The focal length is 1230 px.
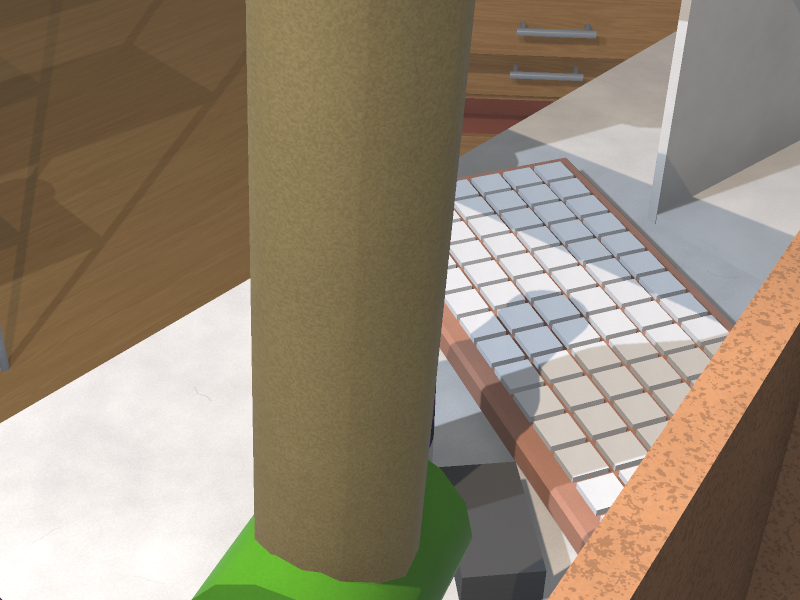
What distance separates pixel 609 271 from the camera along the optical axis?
0.599m

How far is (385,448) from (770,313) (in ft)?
0.297

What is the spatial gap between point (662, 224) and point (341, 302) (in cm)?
44.4

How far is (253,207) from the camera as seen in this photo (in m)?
0.249

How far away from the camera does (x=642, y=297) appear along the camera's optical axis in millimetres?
582

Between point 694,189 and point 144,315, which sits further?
point 144,315

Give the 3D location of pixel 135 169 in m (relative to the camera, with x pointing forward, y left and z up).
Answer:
(1.990, 0.428, 0.211)

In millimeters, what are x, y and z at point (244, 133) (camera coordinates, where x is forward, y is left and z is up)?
(2094, 265, 283)

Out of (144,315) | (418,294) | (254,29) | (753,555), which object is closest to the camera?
(254,29)

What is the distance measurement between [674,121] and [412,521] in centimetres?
38.6

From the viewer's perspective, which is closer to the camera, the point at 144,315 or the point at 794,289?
the point at 794,289

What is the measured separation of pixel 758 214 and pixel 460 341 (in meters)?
0.209

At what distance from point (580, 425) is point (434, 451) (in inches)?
2.44

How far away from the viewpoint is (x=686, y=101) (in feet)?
2.066

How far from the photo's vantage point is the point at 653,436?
0.503 meters

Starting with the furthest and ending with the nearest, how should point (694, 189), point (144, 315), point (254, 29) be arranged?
point (144, 315) → point (694, 189) → point (254, 29)

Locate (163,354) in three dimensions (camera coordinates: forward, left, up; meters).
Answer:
(0.569, 0.109, -0.025)

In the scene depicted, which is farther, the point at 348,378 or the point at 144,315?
the point at 144,315

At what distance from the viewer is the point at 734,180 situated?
694 mm

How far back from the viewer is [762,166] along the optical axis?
707 mm

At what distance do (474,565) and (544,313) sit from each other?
158 mm

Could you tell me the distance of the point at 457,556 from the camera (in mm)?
336

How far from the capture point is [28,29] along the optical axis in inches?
95.40
